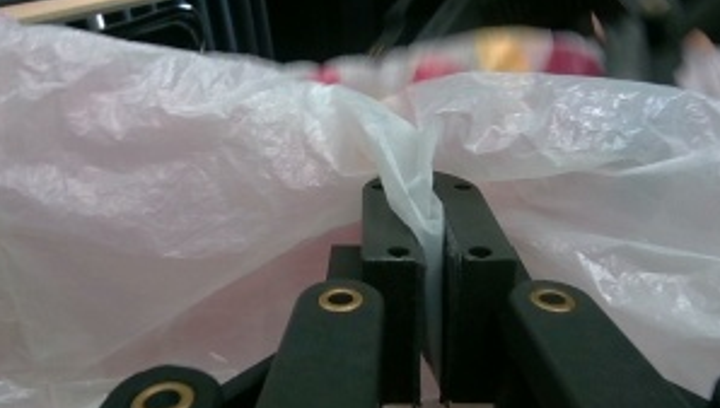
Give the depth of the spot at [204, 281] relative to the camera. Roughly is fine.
142 millimetres
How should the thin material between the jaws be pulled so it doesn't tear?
Slowly and gently, without jerking
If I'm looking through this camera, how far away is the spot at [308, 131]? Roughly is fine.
132 millimetres
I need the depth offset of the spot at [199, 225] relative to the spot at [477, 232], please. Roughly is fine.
52 millimetres
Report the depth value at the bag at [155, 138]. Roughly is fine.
139 millimetres
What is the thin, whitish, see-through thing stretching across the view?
A plastic bag or sheet
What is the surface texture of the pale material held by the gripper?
It is crinkled and wrinkled, with shiny highlights along the creases.
